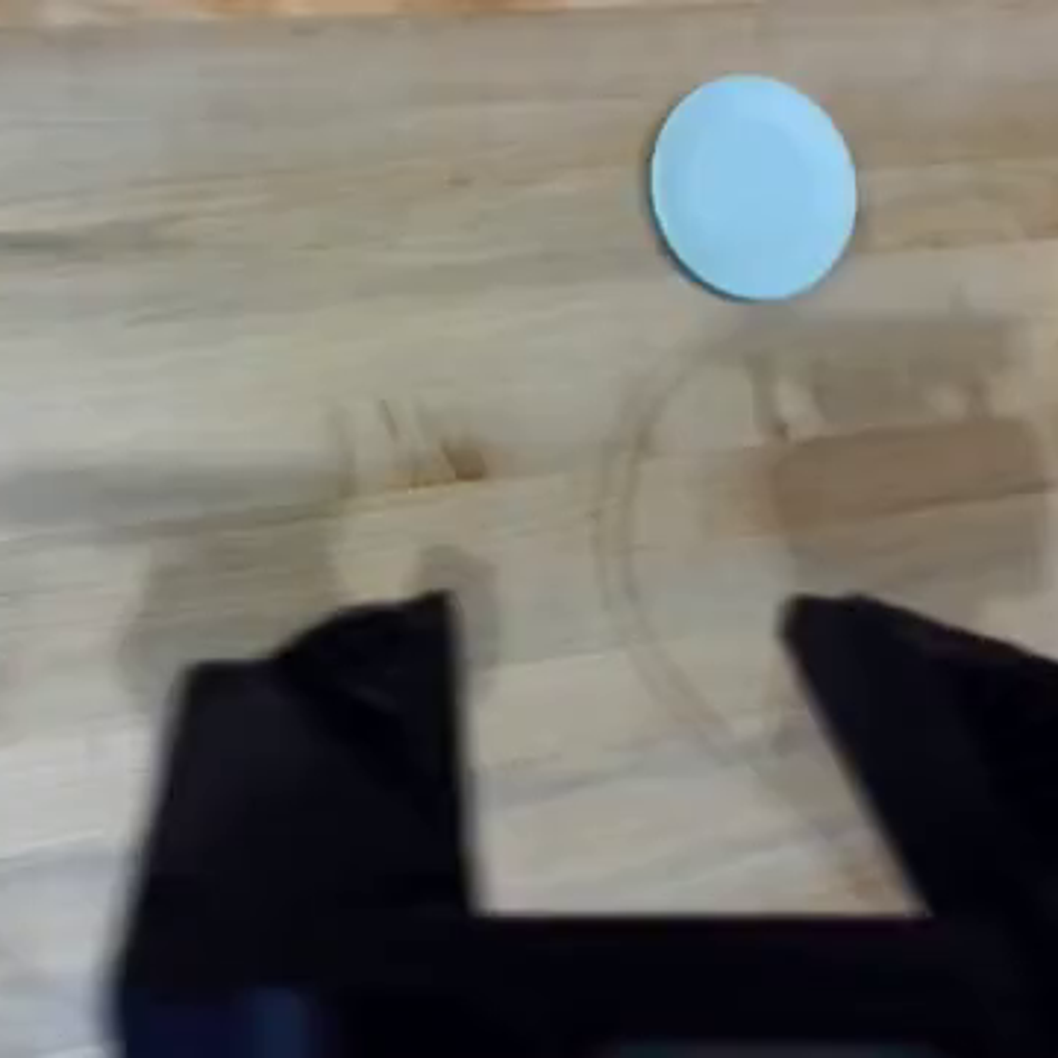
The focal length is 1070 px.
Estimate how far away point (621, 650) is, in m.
0.535
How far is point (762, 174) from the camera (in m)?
0.551
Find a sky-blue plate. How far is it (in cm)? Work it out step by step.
Location: (756, 186)
Endpoints: (750, 74), (750, 301)
Size in the image = 301 - 74 = 227 px
Real size ≈ 11.7 cm
Distance = focal length × real size / size in the image = 1070 × 11.7 / 227 = 55.1 cm
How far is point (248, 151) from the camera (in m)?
0.504
